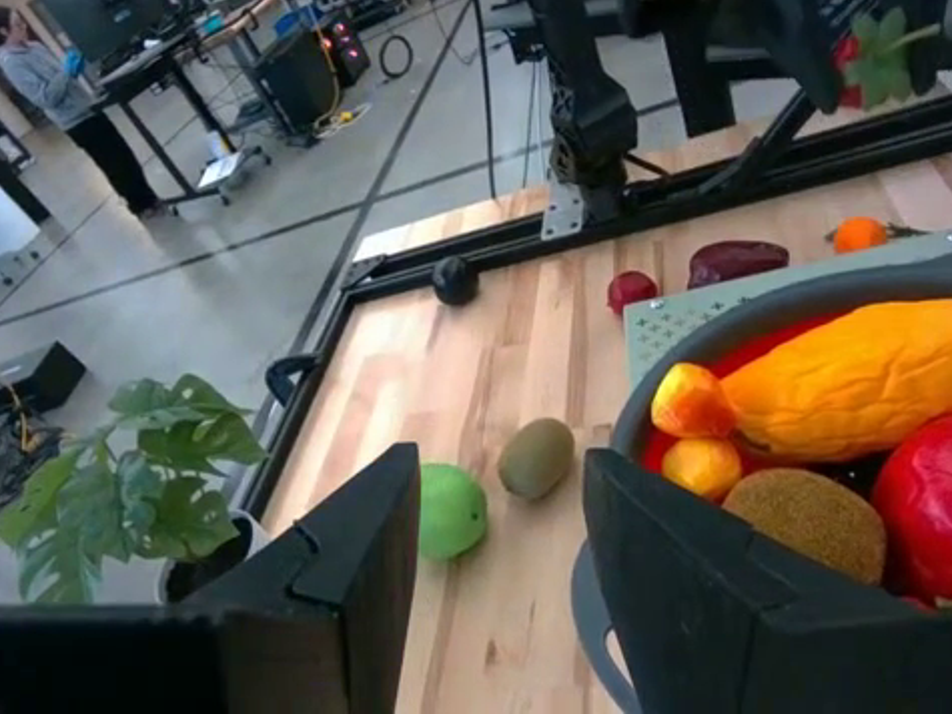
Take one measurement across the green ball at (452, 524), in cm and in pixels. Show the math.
Physical size: about 7.0 cm
Opposite edges: (452, 466), (452, 556)
Size in pixels = 556 - 466 = 90 px
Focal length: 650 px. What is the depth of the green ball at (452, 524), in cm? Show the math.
Distance = focal length * physical size / size in pixels = 650 * 7.0 / 90 = 50.6 cm
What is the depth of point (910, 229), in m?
0.572
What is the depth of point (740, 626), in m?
0.061
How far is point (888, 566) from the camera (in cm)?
22.6
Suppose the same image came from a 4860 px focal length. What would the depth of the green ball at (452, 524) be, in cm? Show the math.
Distance = focal length * physical size / size in pixels = 4860 * 7.0 / 90 = 378.0 cm
